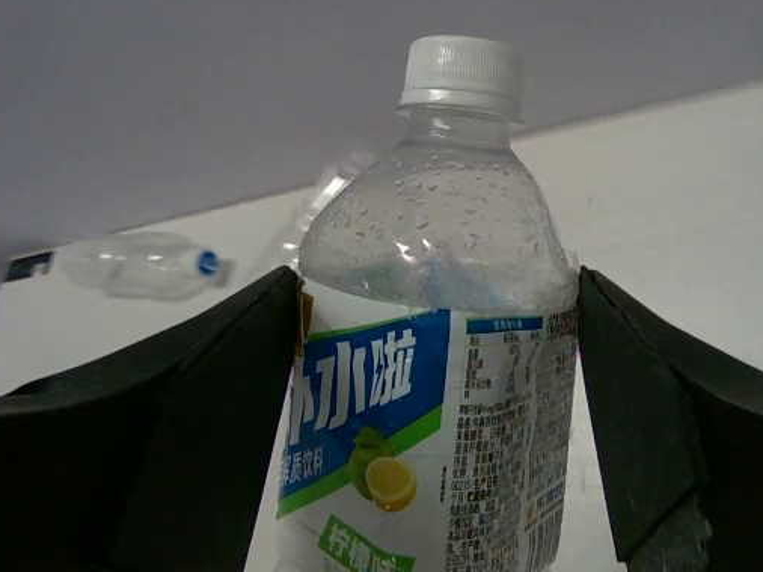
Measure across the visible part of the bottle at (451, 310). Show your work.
Physical size ≈ 5.7 cm
Endpoints: (312, 298), (575, 321)
Size in pixels = √((575 − 312)² + (321 − 298)²) = 264 px
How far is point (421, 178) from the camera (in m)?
0.120
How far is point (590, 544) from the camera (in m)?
0.357
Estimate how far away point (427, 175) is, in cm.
12.0
